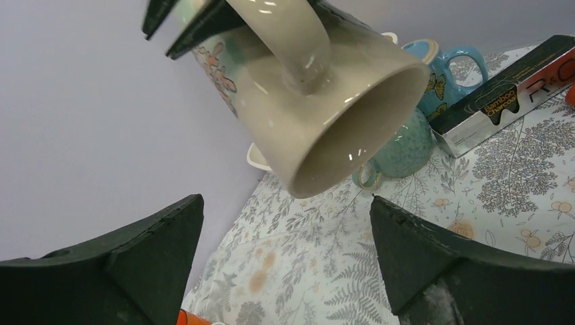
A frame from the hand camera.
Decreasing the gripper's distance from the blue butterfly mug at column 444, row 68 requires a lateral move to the right.
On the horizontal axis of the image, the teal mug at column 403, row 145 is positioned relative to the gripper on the right.
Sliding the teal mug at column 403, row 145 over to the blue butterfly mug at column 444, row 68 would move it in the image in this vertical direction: up.
